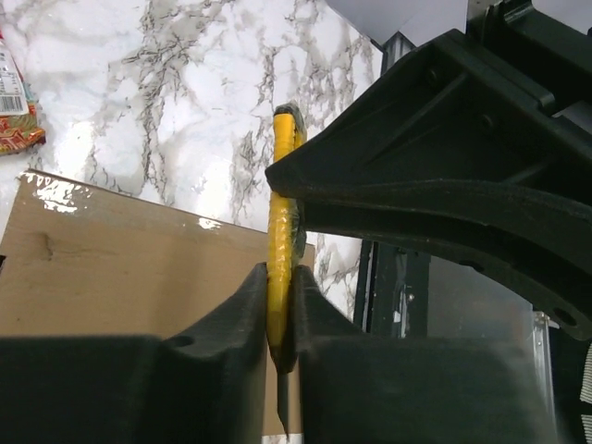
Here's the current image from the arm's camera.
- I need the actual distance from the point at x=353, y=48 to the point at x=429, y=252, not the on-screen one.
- 565 millimetres
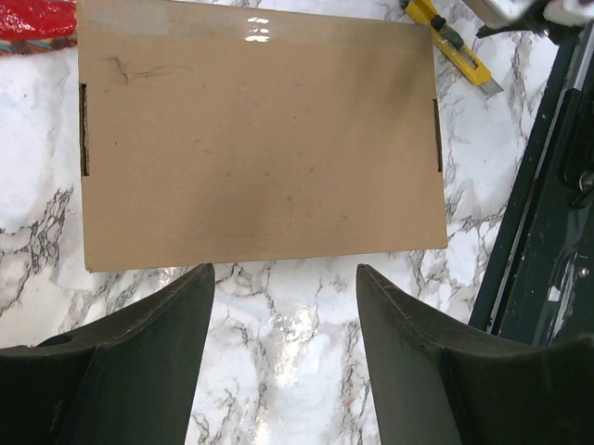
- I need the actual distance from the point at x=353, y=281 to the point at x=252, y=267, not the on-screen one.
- 93 millimetres
